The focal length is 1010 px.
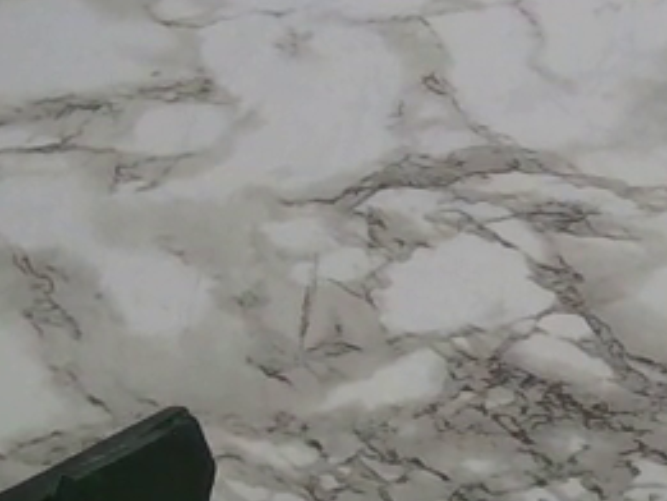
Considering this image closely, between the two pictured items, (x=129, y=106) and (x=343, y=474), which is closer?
(x=343, y=474)

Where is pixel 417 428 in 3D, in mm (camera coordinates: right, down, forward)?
(27, 55, 311)

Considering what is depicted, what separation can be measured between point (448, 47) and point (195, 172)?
0.11 m

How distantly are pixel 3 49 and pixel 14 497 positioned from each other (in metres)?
0.34

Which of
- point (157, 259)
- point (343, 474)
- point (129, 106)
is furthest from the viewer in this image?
point (129, 106)

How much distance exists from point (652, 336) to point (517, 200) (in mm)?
72

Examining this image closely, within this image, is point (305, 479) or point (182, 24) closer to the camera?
point (305, 479)

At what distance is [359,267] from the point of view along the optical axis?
348 millimetres

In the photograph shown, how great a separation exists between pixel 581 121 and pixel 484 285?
0.281 feet

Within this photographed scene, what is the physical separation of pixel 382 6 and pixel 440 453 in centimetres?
20.3

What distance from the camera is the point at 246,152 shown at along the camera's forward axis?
0.38 metres

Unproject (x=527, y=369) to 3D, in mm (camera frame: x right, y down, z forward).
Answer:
(63, 38, 319)

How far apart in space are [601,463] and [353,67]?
0.618 ft

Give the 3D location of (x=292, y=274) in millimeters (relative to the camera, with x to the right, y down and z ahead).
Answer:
(-13, 8, 349)

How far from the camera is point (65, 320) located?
345 mm

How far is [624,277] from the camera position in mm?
337

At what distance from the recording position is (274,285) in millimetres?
346

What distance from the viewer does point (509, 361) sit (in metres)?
0.32

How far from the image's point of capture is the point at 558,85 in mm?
391

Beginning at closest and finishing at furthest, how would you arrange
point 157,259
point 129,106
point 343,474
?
1. point 343,474
2. point 157,259
3. point 129,106

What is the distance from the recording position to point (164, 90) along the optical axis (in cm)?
40.3

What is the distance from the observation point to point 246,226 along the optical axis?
1.188 ft
